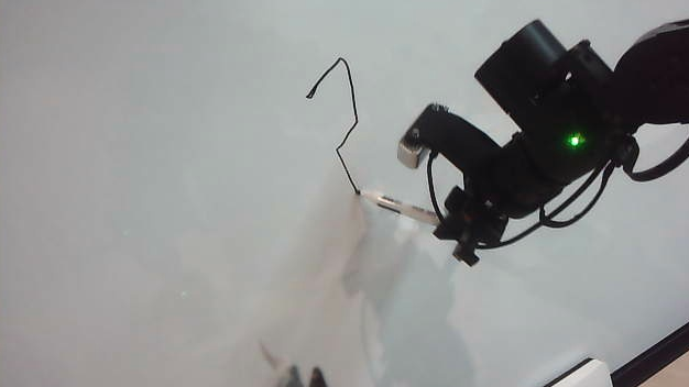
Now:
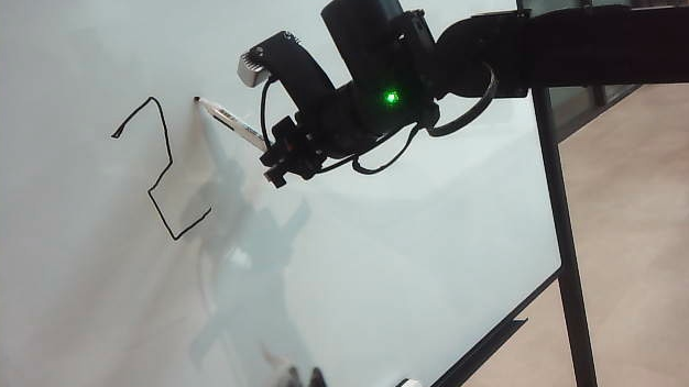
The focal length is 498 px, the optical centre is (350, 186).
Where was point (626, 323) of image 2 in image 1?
out of view
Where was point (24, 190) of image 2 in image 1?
[235, 147]
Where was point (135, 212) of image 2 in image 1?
[324, 169]
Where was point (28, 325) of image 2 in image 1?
[237, 265]
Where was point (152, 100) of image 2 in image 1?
[339, 61]
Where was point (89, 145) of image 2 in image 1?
[286, 106]
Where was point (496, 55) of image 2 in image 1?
moved
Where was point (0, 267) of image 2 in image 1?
[217, 213]
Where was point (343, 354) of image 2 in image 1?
[521, 323]
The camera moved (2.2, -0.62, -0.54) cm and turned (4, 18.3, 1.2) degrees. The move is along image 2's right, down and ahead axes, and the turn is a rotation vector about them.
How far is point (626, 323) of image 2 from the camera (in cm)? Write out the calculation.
Same point in image 1: out of view, so can't triangulate
Depth ≈ 184.2 cm
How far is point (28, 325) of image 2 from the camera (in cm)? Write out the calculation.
Same point in image 1: (237, 265)
Lens distortion: small
Corrected for the turn = (237, 265) rotated by (-4, -18.3, -1.2) degrees = (49, 320)
Shift in x = 49 − 28 = 21 px
Pixels from centre = 49 − 350 = -301 px
Depth = (focal length × move right − pixels from centre × move ahead) ÷ shift = (498 × 2.2 − (-301) × (-0.54)) ÷ 21 = (1095.6 − 162.54) ÷ 21 = 933.06 ÷ 21 = 44.4 cm
